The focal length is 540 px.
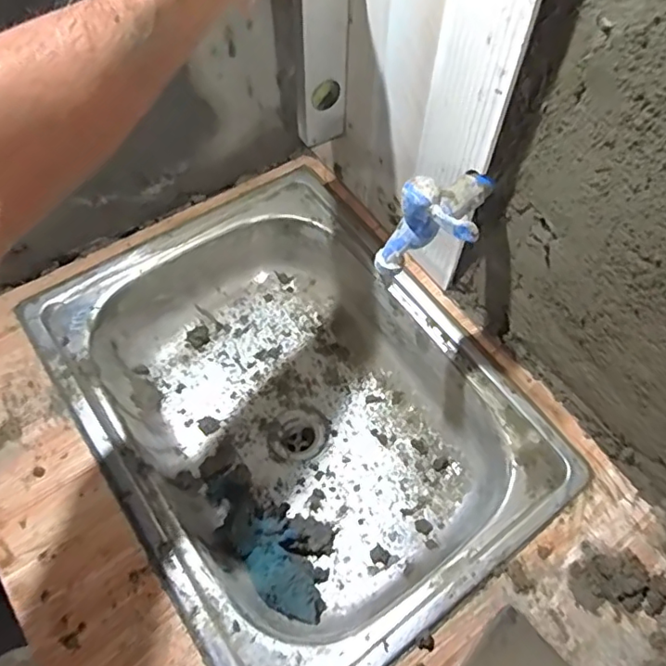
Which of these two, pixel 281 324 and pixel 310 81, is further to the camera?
pixel 281 324

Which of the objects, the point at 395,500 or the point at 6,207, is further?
the point at 395,500

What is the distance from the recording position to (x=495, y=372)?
59.4 cm

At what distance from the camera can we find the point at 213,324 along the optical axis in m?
0.787

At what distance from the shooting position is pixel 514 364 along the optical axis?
23.73 inches

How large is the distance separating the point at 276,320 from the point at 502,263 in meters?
0.349

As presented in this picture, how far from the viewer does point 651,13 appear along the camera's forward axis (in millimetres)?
319

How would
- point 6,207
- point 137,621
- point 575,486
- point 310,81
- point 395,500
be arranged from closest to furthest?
point 6,207
point 137,621
point 575,486
point 310,81
point 395,500

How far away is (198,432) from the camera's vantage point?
28.07 inches

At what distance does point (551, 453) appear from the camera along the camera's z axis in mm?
550

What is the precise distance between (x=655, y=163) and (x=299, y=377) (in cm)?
50.6

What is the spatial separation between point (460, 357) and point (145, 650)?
1.361 feet

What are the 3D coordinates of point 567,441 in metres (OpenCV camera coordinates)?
(0.248, 0.116, 0.554)

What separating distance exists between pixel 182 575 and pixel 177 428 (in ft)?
0.794

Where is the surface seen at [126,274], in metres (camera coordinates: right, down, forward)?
(-0.248, -0.070, 0.687)

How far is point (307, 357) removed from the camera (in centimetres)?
76.8

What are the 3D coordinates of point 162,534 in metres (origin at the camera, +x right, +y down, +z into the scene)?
(-0.158, 0.189, 0.518)

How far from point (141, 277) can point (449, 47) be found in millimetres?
443

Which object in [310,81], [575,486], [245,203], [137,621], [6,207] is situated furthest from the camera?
[245,203]

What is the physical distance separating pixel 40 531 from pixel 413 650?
0.359m

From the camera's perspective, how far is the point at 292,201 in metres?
0.746

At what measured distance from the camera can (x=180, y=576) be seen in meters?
0.498

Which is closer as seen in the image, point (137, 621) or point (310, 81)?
point (137, 621)
